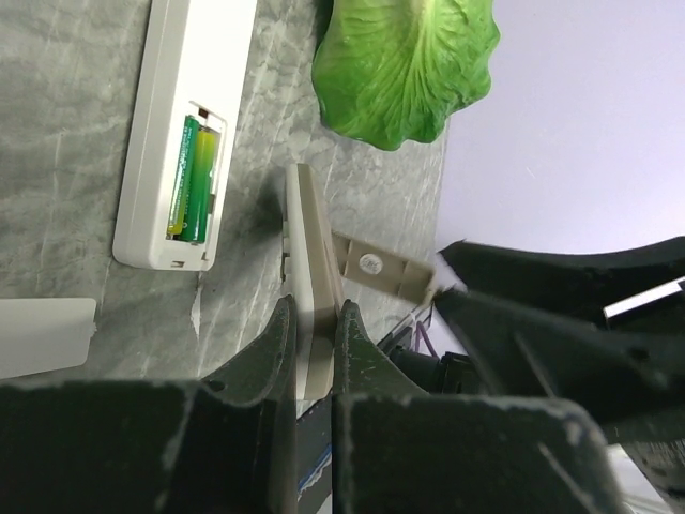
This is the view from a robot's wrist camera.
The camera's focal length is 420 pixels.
<question>How far away from the viewer does the spot at pixel (511,117) sit?</question>
<answer>0.71m</answer>
<question>Give me the depth of the spot at pixel (597,53).</question>
<answer>0.65m</answer>
<question>Measure the spot at pixel (511,117) to the spot at pixel (518,172), straight line.</question>
<answer>0.10m</answer>
<question>Check whether the distance from the camera to the spot at pixel (518,172) is below 0.34m.</question>
<answer>no</answer>
<question>In this picture, how far from the camera is the spot at pixel (606,116)?</question>
<answer>0.66m</answer>
<question>Depth comparison between the spot at pixel (669,150) and the spot at pixel (474,33): which is farther?</question>
<answer>the spot at pixel (669,150)</answer>
<question>How far is the spot at pixel (672,205) from where the picture was taken?</question>
<answer>0.64m</answer>
